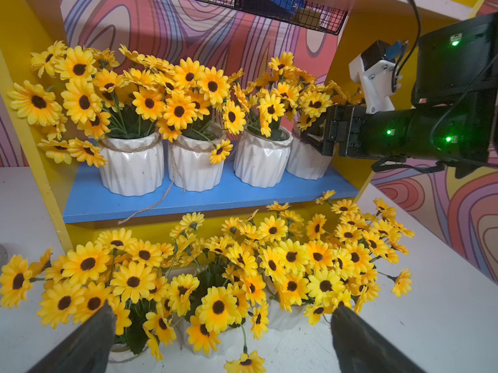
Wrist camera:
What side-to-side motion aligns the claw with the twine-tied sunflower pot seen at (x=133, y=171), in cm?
left: 11.5
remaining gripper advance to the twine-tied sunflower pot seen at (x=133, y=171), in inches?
8.2
